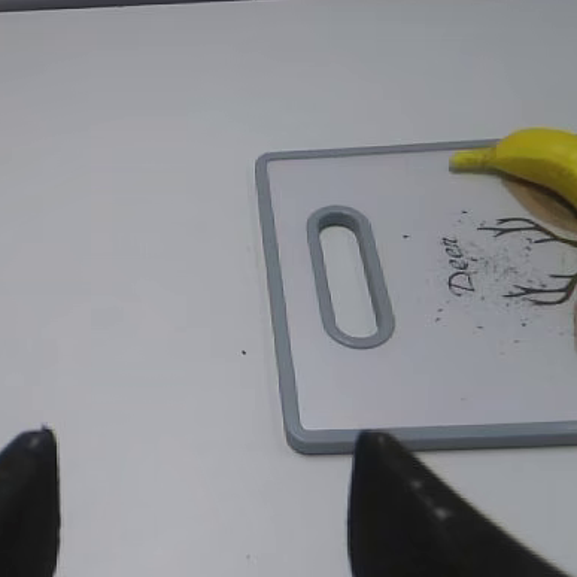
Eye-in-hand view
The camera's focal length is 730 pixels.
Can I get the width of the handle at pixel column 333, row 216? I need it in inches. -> 1.6
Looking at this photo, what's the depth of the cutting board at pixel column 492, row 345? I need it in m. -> 0.395
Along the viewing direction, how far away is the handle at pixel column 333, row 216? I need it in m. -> 0.464
